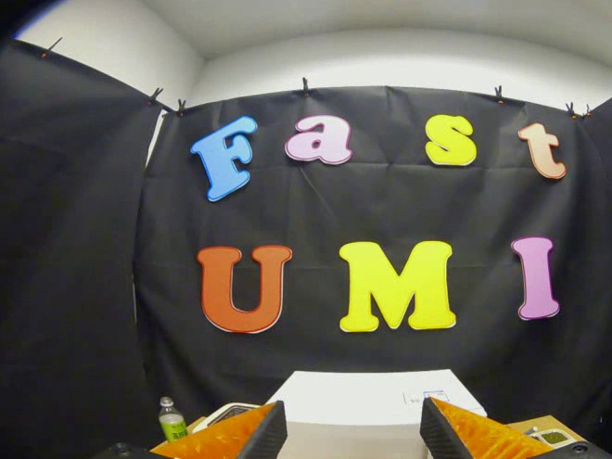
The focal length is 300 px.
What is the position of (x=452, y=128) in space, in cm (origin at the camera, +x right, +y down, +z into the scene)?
(48.8, -42.6, 90.3)

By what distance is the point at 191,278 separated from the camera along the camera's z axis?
0.905 metres

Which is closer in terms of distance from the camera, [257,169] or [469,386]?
[469,386]

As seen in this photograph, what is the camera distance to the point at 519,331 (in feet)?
2.123

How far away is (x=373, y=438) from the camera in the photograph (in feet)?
1.124

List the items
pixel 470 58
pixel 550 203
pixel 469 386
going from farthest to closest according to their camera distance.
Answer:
pixel 470 58
pixel 550 203
pixel 469 386

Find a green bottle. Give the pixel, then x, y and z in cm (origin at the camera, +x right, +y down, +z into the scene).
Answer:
[172,420], at (-31.7, 43.6, 46.4)

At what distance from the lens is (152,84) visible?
4.177 feet

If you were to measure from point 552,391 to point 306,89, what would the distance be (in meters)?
1.503

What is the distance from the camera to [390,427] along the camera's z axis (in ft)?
1.116

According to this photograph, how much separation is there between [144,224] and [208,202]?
10.65 inches

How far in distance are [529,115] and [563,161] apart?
26.5cm

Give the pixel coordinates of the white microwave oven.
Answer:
(364, 430)

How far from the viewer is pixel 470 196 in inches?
32.11

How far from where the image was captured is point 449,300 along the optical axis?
0.730 meters

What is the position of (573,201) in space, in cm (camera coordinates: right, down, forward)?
(89.4, -15.6, 70.8)

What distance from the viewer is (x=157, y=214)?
97.8cm

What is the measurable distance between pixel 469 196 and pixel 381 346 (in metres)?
0.584

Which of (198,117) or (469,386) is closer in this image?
(469,386)
